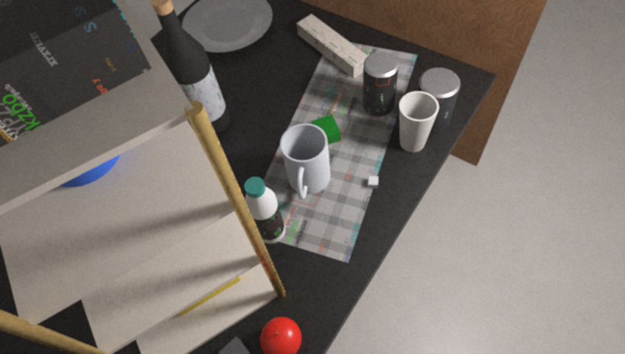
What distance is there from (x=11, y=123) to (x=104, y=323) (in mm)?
343

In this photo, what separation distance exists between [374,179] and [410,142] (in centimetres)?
9.9

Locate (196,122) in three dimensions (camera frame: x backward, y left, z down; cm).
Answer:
(-34.9, 9.0, -4.2)

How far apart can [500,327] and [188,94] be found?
1.117 meters

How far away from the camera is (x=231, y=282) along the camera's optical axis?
2.442ft

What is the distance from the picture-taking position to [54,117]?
1.146ft

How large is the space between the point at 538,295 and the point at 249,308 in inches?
40.79

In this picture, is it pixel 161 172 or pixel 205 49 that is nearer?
pixel 161 172

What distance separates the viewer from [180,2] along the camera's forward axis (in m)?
2.272

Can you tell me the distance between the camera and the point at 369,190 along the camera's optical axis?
33.08 inches

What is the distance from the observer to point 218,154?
0.390 meters

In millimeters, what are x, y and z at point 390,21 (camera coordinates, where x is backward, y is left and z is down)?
(-1353, -236, -466)

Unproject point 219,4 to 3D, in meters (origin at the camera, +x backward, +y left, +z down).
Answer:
(-1.147, 0.238, -0.439)

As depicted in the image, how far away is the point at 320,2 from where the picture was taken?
1.466m

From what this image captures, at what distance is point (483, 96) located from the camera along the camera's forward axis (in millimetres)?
936

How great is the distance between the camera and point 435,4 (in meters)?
1.216

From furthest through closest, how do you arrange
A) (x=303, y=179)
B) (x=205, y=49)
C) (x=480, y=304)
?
(x=480, y=304), (x=205, y=49), (x=303, y=179)

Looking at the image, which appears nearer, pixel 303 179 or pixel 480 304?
pixel 303 179

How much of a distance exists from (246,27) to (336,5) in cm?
44.7

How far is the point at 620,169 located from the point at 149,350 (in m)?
1.627

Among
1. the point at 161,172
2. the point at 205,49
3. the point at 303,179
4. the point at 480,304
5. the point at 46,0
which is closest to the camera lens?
the point at 46,0

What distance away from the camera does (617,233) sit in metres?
1.462
